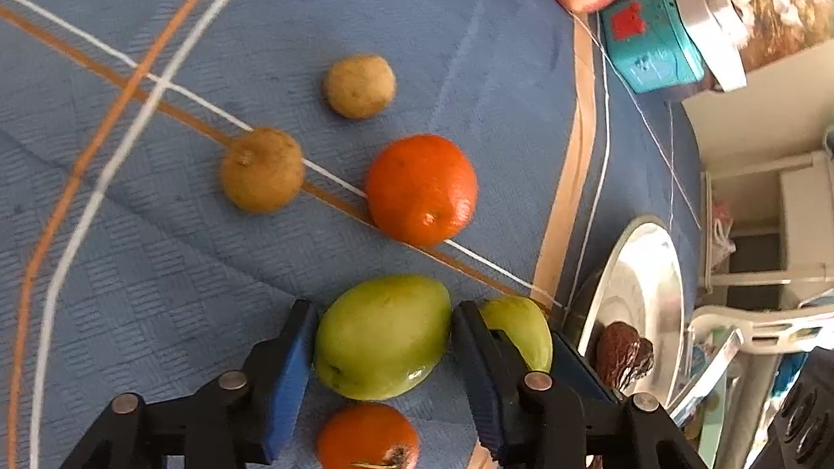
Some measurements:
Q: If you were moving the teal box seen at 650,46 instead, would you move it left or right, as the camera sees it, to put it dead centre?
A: Left.
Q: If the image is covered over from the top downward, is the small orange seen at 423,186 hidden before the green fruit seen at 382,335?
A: Yes.
